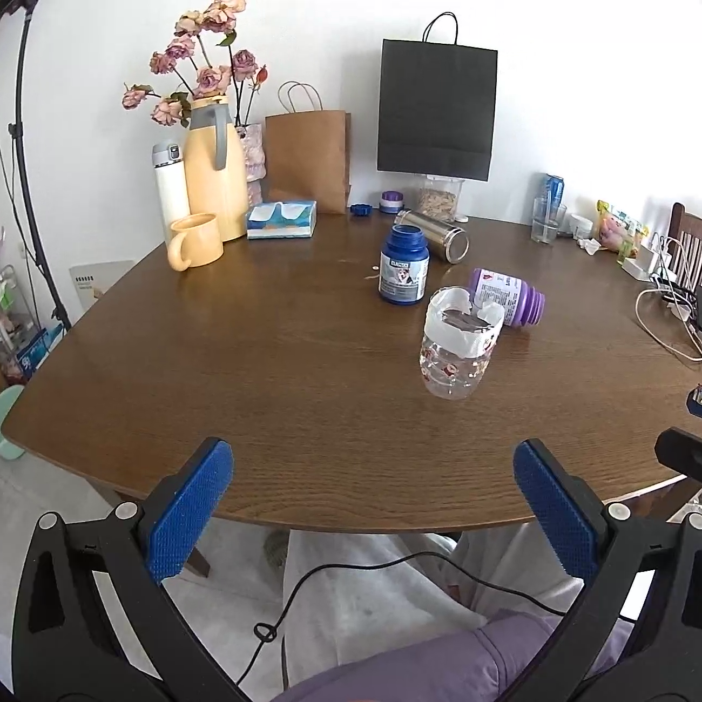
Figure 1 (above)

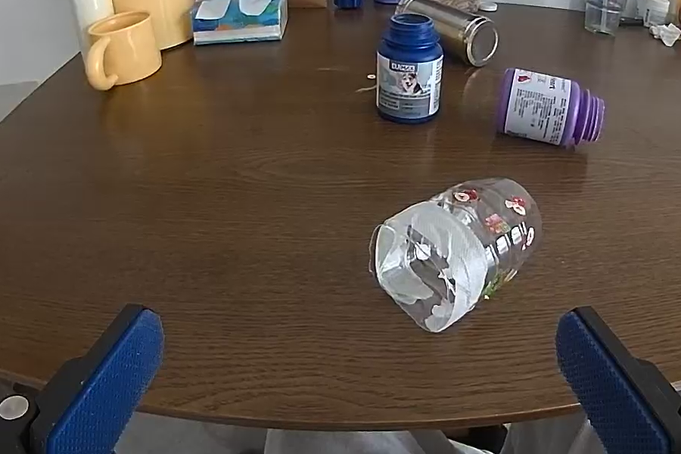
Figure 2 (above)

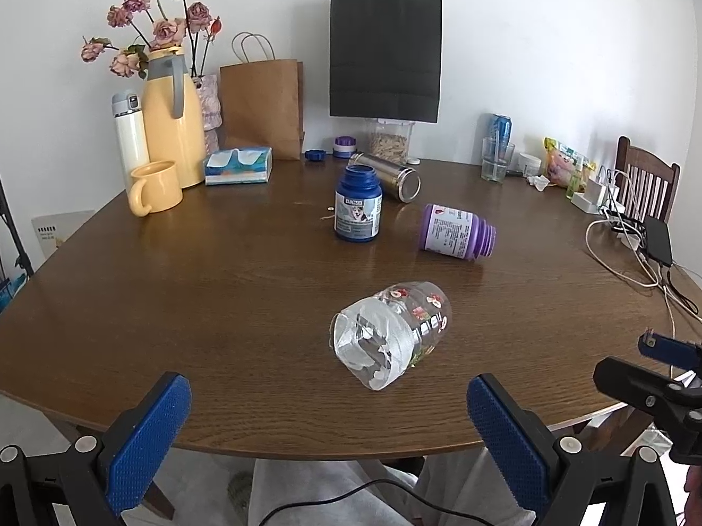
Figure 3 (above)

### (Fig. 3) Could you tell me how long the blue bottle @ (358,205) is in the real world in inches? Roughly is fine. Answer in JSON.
{"value_in": 4}

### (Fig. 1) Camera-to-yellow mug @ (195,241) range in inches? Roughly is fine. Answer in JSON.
{"value_in": 19}

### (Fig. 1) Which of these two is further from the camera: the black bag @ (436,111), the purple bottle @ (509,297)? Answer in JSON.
{"value": "black bag"}

